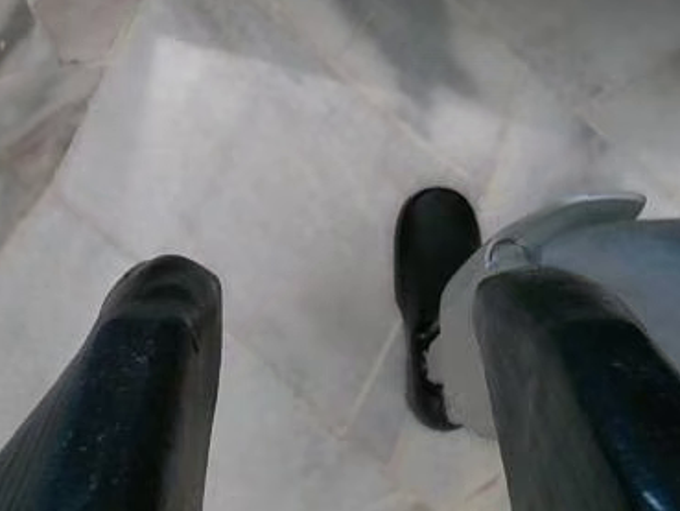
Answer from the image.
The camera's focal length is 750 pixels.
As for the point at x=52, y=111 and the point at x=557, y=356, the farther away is the point at x=52, y=111.
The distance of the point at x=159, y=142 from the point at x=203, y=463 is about 57.0 centimeters.
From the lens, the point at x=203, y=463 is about 8.7 centimeters away.
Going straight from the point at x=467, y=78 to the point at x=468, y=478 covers 33.2 centimeters.
